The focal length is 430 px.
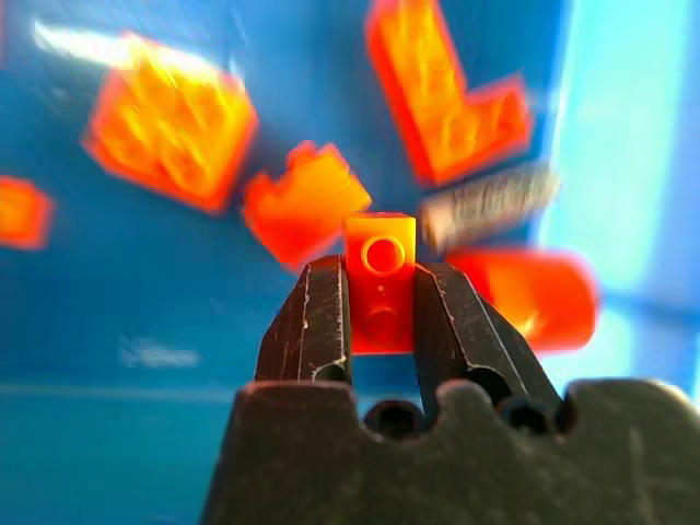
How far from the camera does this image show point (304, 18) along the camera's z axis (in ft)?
0.474

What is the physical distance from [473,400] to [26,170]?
0.147 meters

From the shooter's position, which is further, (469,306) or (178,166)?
(178,166)

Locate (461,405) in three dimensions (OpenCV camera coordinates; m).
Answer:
(0.016, 0.020, 0.060)

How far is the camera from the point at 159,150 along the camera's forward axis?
0.116 meters

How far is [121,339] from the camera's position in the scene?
13.9 cm

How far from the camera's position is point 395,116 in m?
0.143

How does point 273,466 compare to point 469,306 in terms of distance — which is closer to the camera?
point 273,466

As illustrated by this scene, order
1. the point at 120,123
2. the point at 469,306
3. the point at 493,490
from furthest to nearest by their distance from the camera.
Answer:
the point at 120,123, the point at 469,306, the point at 493,490

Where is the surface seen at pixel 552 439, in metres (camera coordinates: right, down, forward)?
(0.027, 0.023, 0.055)

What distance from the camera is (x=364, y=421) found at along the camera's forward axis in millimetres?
63

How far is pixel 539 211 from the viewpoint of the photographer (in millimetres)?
139

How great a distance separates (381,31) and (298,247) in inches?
2.74

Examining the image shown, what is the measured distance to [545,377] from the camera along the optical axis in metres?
0.068

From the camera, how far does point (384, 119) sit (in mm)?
147

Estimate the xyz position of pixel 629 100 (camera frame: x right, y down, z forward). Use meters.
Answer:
(0.104, -0.059, 0.156)

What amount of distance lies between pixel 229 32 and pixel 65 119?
59mm

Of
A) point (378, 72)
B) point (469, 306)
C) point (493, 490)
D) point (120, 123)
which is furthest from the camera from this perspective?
point (378, 72)

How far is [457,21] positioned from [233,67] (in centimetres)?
7.8

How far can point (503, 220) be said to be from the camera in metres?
0.133

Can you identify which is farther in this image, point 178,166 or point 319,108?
point 319,108

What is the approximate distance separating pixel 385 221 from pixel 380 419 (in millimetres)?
57

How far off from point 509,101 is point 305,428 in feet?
0.373
